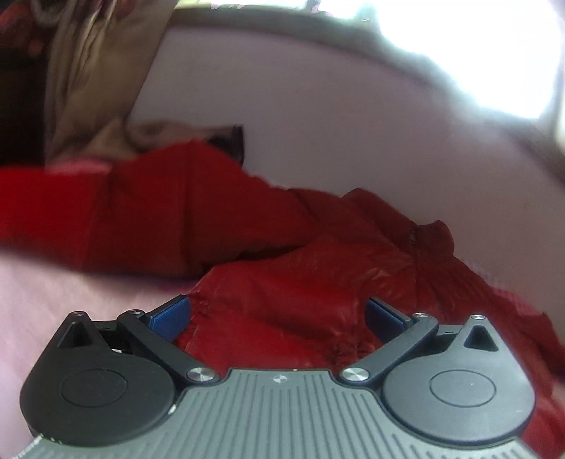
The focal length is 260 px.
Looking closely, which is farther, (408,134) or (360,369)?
(408,134)

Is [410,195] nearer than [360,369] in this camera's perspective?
No

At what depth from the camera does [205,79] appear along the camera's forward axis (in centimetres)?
56.5

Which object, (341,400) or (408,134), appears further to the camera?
(408,134)

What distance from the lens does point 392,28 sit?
49.6cm

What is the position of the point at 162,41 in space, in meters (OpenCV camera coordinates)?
(-0.325, -0.528, 0.518)

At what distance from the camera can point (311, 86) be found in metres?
0.539

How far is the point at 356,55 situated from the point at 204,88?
38.2 centimetres

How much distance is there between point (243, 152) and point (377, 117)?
13.35 inches

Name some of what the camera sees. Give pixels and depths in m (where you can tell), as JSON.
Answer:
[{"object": "pink bed", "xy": [53, 296]}, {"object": "shiny red puffer jacket", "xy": [317, 268]}, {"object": "bright window", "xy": [476, 46]}, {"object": "beige curtain", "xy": [92, 81], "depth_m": 0.439}]

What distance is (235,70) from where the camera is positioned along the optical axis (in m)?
0.547

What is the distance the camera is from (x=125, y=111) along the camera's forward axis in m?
0.567

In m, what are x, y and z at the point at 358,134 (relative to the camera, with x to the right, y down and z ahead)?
(0.182, -0.237, 0.572)

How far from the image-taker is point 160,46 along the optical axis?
525mm

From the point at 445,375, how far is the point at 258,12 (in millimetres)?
730

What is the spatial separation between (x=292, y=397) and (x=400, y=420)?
26 mm

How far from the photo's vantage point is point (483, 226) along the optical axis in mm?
612

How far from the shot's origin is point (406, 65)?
47.9cm
